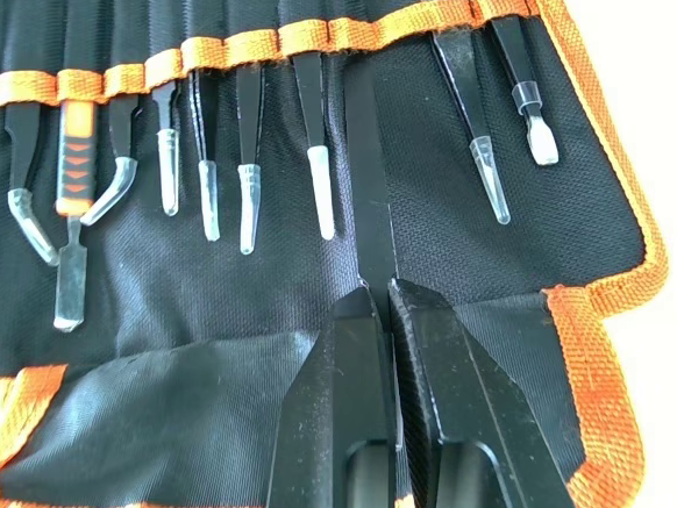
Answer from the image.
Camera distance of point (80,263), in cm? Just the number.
13.3
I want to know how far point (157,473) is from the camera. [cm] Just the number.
10.4
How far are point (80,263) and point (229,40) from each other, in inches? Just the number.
3.1
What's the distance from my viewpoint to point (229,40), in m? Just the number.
0.136
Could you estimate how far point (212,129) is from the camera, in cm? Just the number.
13.5
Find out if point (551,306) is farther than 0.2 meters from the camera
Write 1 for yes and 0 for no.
0
